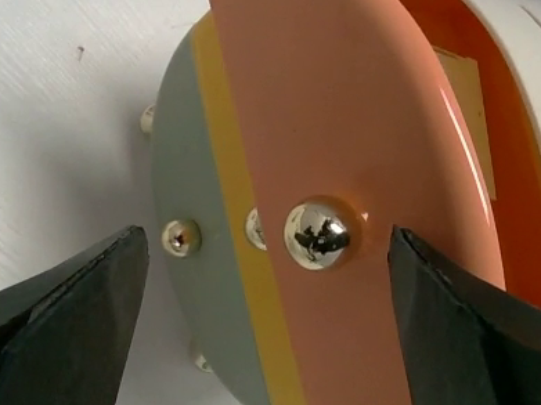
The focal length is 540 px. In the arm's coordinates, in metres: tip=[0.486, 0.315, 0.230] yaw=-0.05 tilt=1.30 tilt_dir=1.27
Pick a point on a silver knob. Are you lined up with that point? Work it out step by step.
Silver knob: at (314, 232)
Spot straight below the gripper: (31, 297)
Gap right in the picture ≈ 0.014 m
Gap up in the picture ≈ 0.004 m
Picture right, in the arm's axes = (cos(yaw), sin(yaw)) = (cos(-0.05), sin(-0.05)) = (0.999, -0.050)
Picture up, in the arm's axes = (-sin(yaw), cos(yaw)) = (0.050, 0.999)
Move = gap right * picture right + gap up * picture up = 0.014 * (0.999, -0.050) + 0.004 * (0.050, 0.999) = (0.014, 0.003) m
Goal = tip + move = (0.486, 0.315) + (0.014, 0.003) = (0.500, 0.318) m
Length of the move = sqrt(0.014^2 + 0.003^2) = 0.014 m
Lined up (within 0.02 m)? 0.014 < 0.02, so yes
